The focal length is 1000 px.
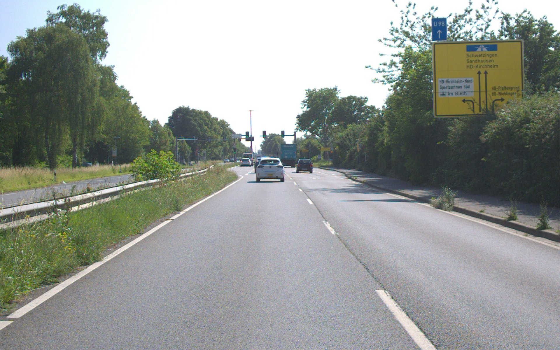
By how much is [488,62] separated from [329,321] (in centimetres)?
3189

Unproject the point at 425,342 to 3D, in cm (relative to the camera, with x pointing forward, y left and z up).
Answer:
(832, -123, -141)

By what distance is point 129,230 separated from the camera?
56.4ft

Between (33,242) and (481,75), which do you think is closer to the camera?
(33,242)

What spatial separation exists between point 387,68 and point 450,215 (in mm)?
29042

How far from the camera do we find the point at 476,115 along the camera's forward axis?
39812 mm

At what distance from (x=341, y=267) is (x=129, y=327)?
16.8 ft

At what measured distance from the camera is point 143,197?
78.2 ft

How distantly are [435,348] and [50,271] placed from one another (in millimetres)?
5171

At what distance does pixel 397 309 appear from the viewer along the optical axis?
10.1m

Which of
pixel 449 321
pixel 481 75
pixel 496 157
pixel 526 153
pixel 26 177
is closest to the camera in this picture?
pixel 449 321

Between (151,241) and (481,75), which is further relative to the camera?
(481,75)

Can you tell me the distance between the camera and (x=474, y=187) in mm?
36667

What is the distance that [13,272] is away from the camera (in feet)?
34.8

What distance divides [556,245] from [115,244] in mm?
7778

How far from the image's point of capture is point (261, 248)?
53.7 ft

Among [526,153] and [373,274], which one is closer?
[373,274]

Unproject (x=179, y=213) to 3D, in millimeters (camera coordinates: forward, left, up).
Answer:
(25198, 2486, -1063)

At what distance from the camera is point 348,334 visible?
8635mm

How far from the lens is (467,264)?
1428 cm

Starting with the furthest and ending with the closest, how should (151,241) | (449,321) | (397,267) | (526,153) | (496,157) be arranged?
(496,157) → (526,153) → (151,241) → (397,267) → (449,321)

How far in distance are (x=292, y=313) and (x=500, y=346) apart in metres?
2.33

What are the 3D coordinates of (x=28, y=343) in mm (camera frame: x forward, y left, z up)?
(8132, 2034, -1390)
